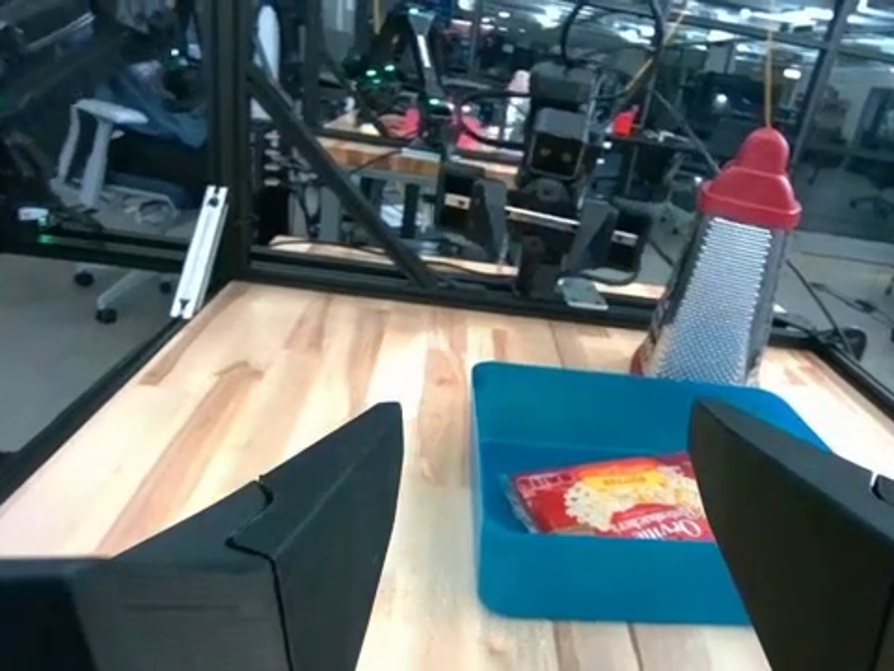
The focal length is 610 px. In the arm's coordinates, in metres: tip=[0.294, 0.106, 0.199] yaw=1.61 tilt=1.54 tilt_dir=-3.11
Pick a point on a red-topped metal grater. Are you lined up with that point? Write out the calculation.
Red-topped metal grater: at (729, 280)
Where the gripper would land, going straight down: below the picture
Offset right in the picture ≈ 0.189 m
Offset up in the picture ≈ 0.395 m
Picture right, in the arm's axes = (cos(yaw), sin(yaw)) = (cos(1.61), sin(1.61)) = (-0.039, 0.999)
Picture up, in the arm's axes = (-sin(yaw), cos(yaw)) = (-0.999, -0.039)
Move = offset right × picture right + offset up × picture up = 0.189 × (-0.039, 0.999) + 0.395 × (-0.999, -0.039) = (-0.402, 0.173) m
Goal = tip + move = (0.294, 0.106) + (-0.402, 0.173) = (-0.108, 0.279) m
Length of the move = √((-0.402)² + 0.173²) = 0.438 m
Lined up (within 0.02 m)? 0.438 ≥ 0.02, so no
